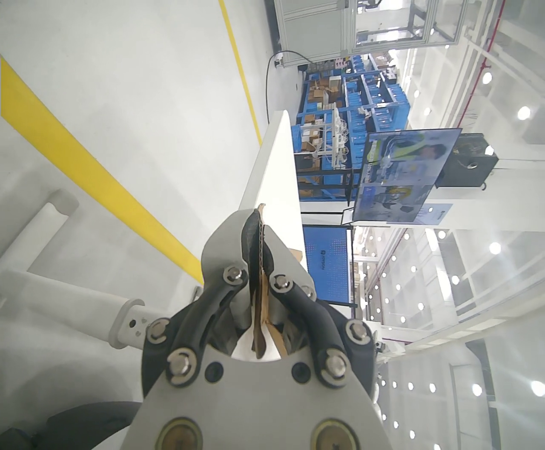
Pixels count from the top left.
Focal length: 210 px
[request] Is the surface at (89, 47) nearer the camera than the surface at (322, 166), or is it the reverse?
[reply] the surface at (89, 47)
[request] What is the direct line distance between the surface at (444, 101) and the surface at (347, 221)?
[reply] around 3.57 meters
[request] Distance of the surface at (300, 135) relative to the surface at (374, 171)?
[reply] around 1.37 meters
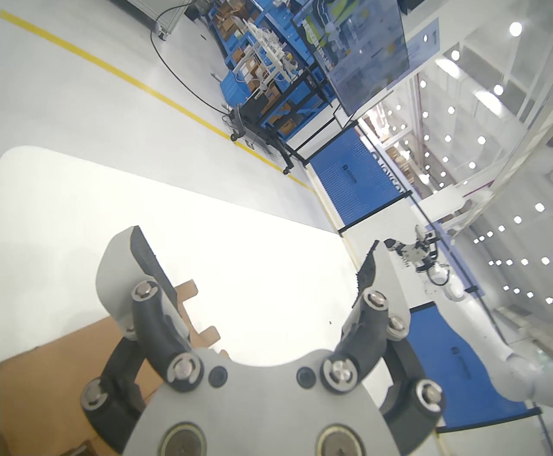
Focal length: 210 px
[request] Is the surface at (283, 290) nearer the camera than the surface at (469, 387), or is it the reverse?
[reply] the surface at (283, 290)
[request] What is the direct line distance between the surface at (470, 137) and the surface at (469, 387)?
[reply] around 4.76 meters
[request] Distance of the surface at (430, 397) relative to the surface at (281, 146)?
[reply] around 3.01 meters
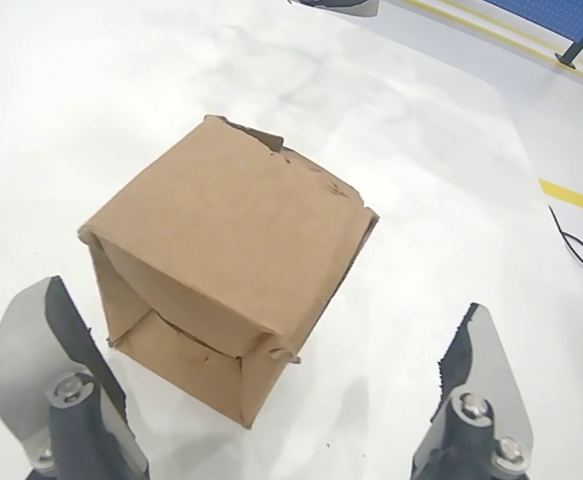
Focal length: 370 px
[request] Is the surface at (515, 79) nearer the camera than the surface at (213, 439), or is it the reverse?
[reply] the surface at (213, 439)
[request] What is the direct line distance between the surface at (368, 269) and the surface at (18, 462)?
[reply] around 0.21 meters
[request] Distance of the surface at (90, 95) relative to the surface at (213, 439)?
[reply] around 0.25 meters
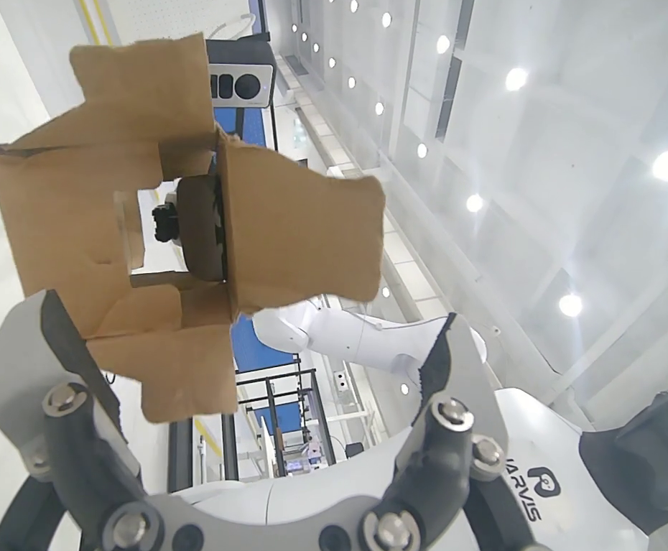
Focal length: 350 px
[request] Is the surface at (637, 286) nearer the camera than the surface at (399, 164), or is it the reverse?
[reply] the surface at (637, 286)
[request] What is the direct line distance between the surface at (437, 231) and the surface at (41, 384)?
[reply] around 6.04 meters
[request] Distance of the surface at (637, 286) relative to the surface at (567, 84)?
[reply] around 2.14 meters
